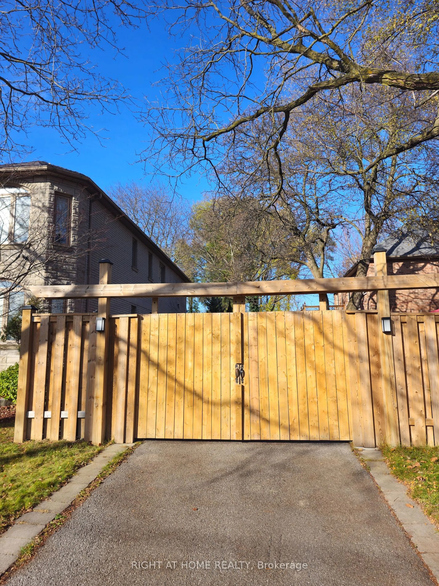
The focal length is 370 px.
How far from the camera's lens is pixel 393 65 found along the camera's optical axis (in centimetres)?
739

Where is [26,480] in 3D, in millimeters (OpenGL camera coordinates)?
(-2233, -2171, -4312)

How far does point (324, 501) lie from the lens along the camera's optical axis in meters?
3.81

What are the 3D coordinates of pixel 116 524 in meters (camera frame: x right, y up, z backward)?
(-0.94, -2.11, -3.40)

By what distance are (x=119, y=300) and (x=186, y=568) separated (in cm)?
1244

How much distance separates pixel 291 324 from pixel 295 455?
1.85 m

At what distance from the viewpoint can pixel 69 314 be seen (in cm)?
591

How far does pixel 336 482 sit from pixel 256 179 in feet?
17.0

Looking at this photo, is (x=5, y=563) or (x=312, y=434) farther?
(x=312, y=434)

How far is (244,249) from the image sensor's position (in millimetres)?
16594

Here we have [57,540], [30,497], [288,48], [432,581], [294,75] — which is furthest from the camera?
[294,75]

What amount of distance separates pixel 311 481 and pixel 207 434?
185 cm

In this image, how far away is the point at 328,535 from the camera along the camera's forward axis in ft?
10.5

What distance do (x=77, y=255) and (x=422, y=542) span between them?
9914mm

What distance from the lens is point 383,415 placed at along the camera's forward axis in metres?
5.29

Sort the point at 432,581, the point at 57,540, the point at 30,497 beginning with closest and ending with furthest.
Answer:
1. the point at 432,581
2. the point at 57,540
3. the point at 30,497

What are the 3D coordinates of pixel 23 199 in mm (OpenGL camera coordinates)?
(-5993, 2849, -11414)

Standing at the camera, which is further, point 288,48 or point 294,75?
point 294,75

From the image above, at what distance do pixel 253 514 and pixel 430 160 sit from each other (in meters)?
11.0

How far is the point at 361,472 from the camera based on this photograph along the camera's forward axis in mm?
4469

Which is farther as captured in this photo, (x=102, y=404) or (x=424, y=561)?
(x=102, y=404)

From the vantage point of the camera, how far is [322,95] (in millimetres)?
7555

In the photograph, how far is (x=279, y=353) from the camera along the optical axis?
568 cm
